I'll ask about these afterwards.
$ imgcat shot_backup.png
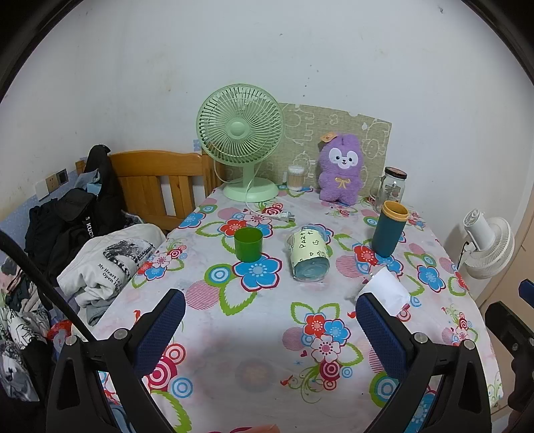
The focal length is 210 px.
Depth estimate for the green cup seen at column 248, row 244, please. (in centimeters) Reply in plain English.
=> The depth at the green cup seen at column 248, row 244 is 35.2 cm.
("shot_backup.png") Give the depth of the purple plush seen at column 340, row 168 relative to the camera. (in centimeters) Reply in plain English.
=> From where the picture was taken, the purple plush seen at column 340, row 168 is about 56.0 cm away.
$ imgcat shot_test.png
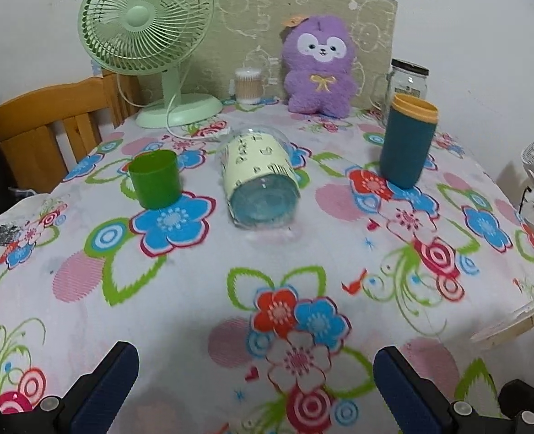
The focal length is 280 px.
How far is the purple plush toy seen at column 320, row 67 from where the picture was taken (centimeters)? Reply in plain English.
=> The distance between the camera and the purple plush toy seen at column 320, row 67 comes out to 46.4 cm.
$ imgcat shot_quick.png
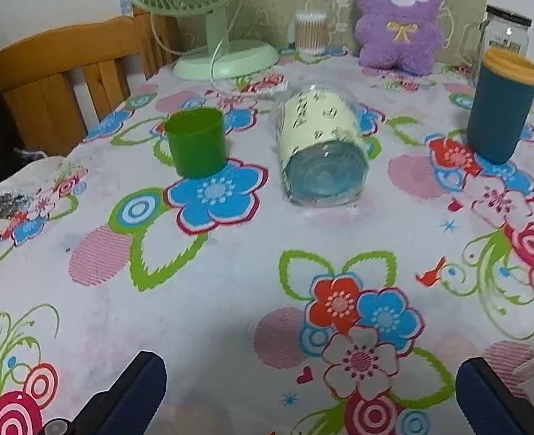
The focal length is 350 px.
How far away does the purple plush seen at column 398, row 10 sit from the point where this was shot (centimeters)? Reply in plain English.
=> The picture puts the purple plush seen at column 398, row 10 at a depth of 42.8 cm.
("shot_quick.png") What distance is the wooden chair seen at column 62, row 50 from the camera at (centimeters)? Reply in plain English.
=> The wooden chair seen at column 62, row 50 sits 61.8 cm from the camera.
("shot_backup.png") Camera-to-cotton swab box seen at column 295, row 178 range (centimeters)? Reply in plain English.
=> The z-distance from the camera to the cotton swab box seen at column 295, row 178 is 65.2 cm.
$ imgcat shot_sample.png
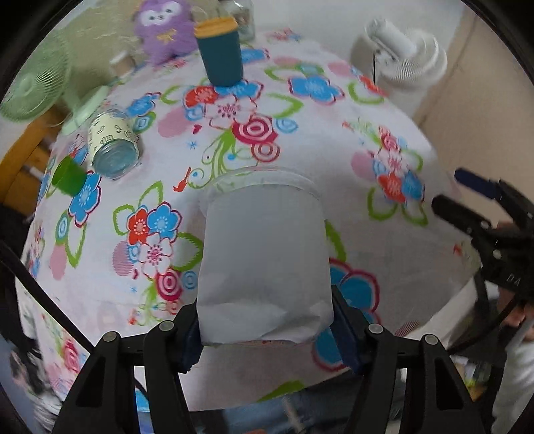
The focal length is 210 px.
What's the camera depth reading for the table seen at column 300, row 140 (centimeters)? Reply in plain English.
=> The table seen at column 300, row 140 has a depth from the camera of 20.6 cm.
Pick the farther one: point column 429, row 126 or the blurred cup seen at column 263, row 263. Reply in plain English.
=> In this photo, of point column 429, row 126 and the blurred cup seen at column 263, row 263, the more distant one is point column 429, row 126.
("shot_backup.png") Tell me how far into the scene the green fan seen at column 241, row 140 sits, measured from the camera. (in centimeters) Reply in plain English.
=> The green fan seen at column 241, row 140 appears at a camera distance of 45.1 cm.
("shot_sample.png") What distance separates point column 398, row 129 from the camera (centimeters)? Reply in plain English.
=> Judging by eye, point column 398, row 129 is 21.4 cm from the camera.
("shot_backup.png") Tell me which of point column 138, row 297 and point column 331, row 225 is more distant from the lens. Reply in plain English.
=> Between point column 138, row 297 and point column 331, row 225, the more distant from the lens is point column 331, row 225.
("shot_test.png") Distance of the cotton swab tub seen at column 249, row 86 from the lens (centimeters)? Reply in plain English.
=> The picture puts the cotton swab tub seen at column 249, row 86 at a depth of 54.3 cm.
